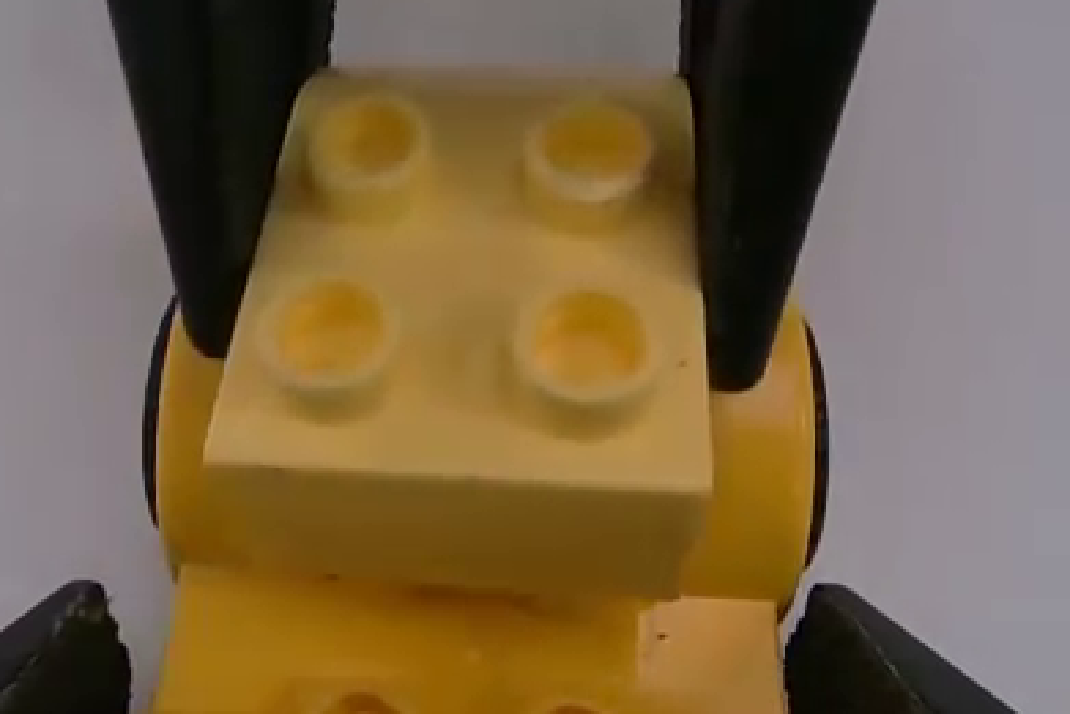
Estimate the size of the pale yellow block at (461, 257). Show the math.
Physical size ≈ 4.1 cm
Edge pixels: (456, 587), (464, 75)
Size in the image = sqrt((464 - 456)^2 + (587 - 75)^2) = 512 px
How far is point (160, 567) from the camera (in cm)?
11.3
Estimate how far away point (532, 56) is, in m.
0.158
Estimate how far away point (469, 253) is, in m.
0.080
